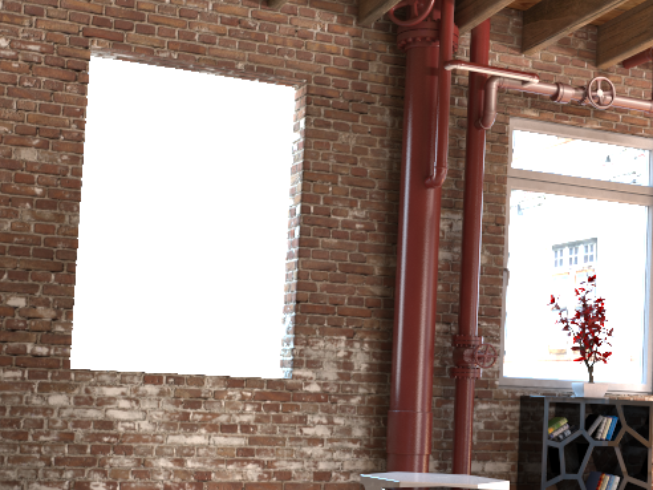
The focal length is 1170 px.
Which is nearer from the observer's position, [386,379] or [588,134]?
[386,379]

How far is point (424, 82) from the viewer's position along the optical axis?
7139mm

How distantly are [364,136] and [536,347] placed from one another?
6.02 feet

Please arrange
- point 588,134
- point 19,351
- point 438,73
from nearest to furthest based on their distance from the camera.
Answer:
point 19,351, point 438,73, point 588,134

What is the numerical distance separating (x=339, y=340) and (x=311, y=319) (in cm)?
22

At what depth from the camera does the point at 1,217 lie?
6.45 m

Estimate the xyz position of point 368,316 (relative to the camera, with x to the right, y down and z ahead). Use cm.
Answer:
(26, 44, 718)

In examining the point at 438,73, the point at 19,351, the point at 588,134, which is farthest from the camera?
the point at 588,134

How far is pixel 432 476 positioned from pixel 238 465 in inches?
85.8

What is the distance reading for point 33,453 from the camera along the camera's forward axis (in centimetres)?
639

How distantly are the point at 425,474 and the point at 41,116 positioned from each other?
3086 mm

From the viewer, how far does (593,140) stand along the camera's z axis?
8011 millimetres

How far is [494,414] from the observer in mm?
7440

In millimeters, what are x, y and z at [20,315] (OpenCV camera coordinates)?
(-1650, 385, 6433)

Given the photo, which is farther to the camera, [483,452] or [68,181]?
[483,452]

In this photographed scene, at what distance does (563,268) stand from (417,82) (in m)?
1.69

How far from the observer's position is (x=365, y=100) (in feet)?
24.0

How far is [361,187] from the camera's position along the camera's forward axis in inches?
285

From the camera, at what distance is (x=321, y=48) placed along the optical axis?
7.24 metres

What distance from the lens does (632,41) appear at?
7.60m

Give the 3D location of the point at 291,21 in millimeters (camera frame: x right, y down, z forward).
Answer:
(-212, -1339, 7178)

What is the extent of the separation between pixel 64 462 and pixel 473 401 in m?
2.45
